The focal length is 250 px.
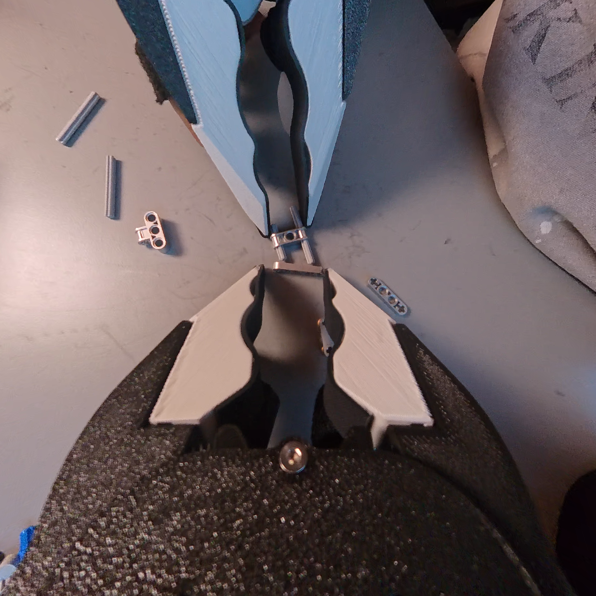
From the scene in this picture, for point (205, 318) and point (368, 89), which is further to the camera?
point (368, 89)

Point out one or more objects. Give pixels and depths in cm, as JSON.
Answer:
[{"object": "grey table", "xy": [80, 306], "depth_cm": 14.0}, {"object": "flat grey beam", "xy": [298, 269], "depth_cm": 15.2}, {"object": "thin flat beam", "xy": [388, 296], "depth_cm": 15.8}, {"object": "three-hole connector", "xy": [153, 233], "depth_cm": 14.8}]

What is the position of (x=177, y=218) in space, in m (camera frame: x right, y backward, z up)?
(-0.075, -0.155, 0.049)

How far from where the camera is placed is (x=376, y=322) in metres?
0.10

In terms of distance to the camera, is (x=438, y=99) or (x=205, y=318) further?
(x=438, y=99)

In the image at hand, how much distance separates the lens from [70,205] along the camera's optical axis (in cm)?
14.8

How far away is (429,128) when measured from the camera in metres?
0.19

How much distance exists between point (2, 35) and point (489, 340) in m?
0.37

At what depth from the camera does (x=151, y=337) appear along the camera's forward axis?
14.1 cm

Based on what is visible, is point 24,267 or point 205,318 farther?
point 24,267

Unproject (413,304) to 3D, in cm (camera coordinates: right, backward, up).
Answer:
(7.5, -16.3, -0.5)

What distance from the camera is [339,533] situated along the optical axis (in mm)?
42

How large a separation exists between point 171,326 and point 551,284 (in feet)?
0.84

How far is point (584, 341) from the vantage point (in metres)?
0.17

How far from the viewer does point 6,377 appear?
0.13 meters

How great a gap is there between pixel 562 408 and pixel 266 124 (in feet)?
0.89

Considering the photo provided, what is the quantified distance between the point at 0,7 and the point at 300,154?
0.23m

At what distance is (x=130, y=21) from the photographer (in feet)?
0.28
